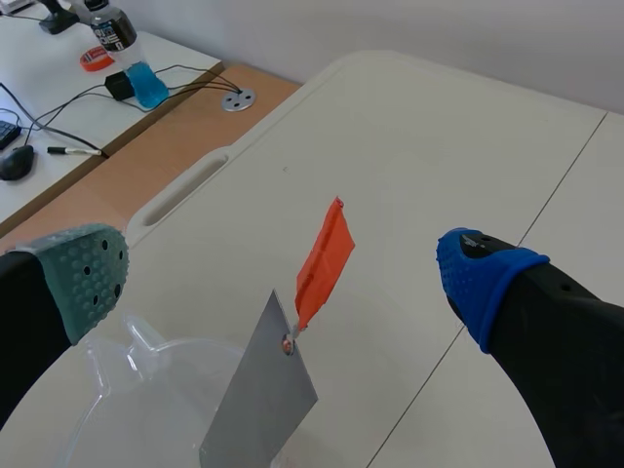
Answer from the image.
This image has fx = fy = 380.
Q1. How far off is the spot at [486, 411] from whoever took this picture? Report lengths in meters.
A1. About 0.216 m.

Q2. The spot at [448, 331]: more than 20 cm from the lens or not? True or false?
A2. true

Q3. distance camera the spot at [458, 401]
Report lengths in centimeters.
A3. Maybe 22.1 cm.

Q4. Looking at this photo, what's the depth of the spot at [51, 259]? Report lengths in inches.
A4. The spot at [51, 259] sits about 3.2 in away.

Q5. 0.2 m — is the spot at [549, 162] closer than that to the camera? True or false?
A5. false

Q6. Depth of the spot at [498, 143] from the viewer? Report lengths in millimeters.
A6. 324 mm, roughly.

